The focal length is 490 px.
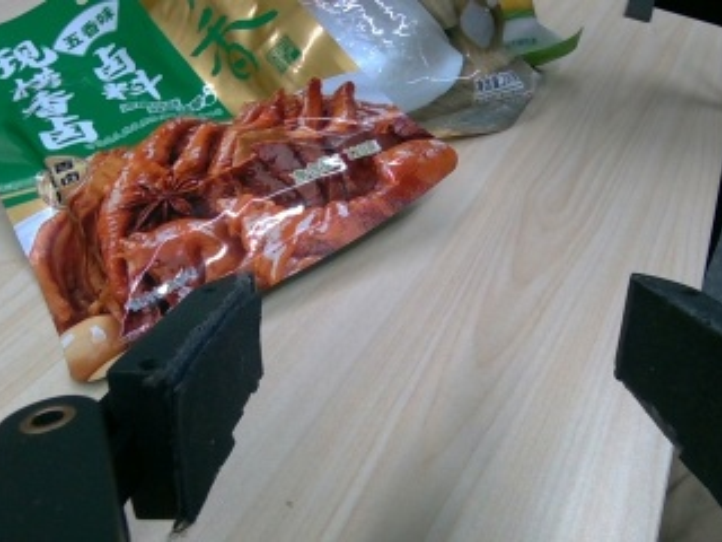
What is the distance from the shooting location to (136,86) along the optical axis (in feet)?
0.798

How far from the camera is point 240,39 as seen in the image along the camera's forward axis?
244 mm

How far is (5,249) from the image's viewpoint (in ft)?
0.644

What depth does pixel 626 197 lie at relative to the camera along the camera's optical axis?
23.2 centimetres

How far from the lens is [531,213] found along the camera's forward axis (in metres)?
0.221

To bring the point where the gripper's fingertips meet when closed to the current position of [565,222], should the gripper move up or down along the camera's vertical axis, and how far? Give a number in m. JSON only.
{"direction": "up", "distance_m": 0.029}

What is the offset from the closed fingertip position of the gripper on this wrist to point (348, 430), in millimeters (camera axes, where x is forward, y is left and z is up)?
(41, 22, -43)

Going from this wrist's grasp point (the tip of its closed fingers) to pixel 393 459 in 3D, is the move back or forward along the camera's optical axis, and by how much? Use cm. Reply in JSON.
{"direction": "forward", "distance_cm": 3.5}

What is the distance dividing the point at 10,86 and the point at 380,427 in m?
0.250

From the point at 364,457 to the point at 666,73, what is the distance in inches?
13.10

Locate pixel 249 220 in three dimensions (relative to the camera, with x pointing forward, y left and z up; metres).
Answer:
(0.187, 0.042, 0.019)

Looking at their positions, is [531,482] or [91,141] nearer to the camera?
[531,482]

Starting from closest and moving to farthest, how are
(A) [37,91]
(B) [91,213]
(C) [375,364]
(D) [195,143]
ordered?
(C) [375,364] < (B) [91,213] < (D) [195,143] < (A) [37,91]

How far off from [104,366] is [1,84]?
183mm

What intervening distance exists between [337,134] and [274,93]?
0.145 ft

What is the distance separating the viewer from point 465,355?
0.561 ft

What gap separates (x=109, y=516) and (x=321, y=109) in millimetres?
200

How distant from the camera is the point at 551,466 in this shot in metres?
0.145

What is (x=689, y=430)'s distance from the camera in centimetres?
7.4

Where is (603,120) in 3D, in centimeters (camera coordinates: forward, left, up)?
(27.6, -14.3, 8.8)

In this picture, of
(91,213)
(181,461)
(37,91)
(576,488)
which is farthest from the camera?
(37,91)

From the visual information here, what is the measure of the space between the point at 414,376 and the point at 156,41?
21.8cm

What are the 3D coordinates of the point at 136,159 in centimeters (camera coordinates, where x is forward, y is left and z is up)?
(20.7, 9.2, 4.6)

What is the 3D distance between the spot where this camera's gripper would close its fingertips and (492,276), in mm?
91

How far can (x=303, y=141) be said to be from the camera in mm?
209
